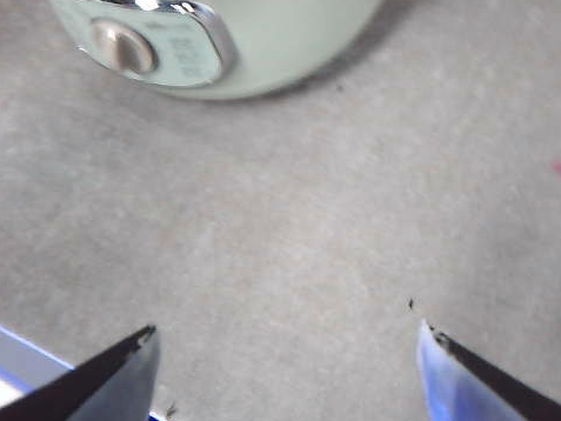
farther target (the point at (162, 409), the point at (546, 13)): The point at (546, 13)
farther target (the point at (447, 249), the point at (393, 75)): The point at (393, 75)
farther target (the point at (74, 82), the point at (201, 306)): The point at (74, 82)
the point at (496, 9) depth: 389mm
